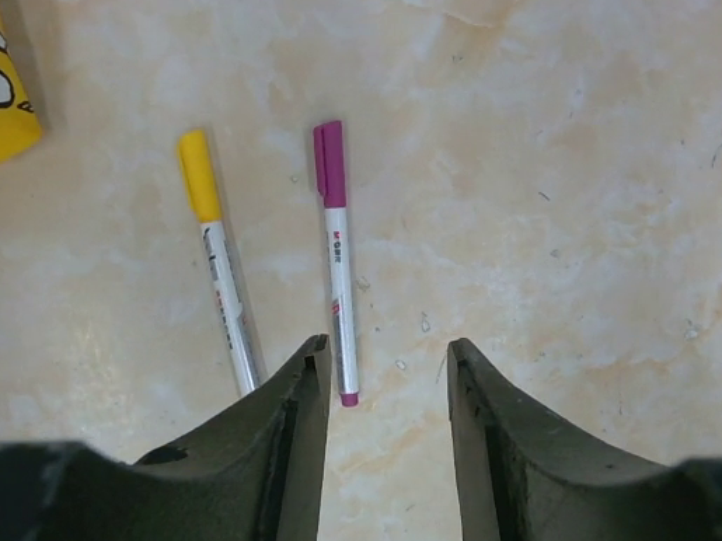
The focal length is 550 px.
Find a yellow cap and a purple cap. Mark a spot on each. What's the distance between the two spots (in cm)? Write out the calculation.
Yellow cap: at (192, 145), depth ≈ 25.0 cm
Purple cap: at (330, 133), depth ≈ 25.7 cm
Offset across the image ≈ 6.3 cm
Depth offset = 25.7 − 25.0 = 0.7 cm
Straight-line distance = √(offset across the image² + depth offset²) = √(6.3² + 0.7²) = 6.3 cm
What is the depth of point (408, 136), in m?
0.273
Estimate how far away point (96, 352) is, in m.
0.264
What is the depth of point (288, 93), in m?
0.262
